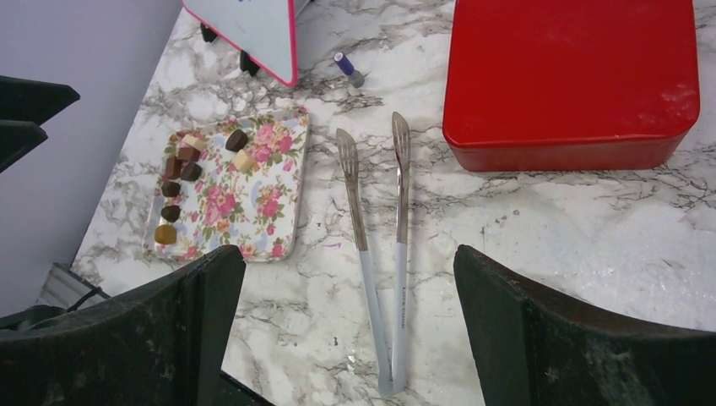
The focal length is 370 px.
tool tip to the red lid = 26.7cm.
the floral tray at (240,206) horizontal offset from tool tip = 16.4cm left.
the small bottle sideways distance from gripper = 1.7cm left.
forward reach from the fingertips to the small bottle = 33.5cm.
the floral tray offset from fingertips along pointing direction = 25.0cm.
